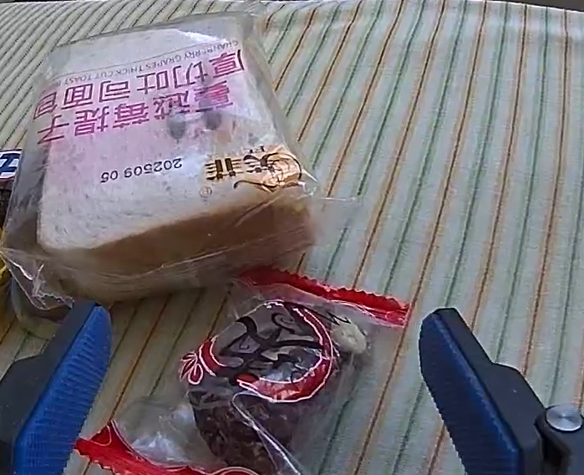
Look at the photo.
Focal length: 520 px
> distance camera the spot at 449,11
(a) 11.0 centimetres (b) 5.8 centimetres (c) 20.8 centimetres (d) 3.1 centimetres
(c)
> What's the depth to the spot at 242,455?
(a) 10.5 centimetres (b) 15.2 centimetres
(a)
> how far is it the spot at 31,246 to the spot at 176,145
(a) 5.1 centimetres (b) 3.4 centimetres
(a)
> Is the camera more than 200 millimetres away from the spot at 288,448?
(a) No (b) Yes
(a)
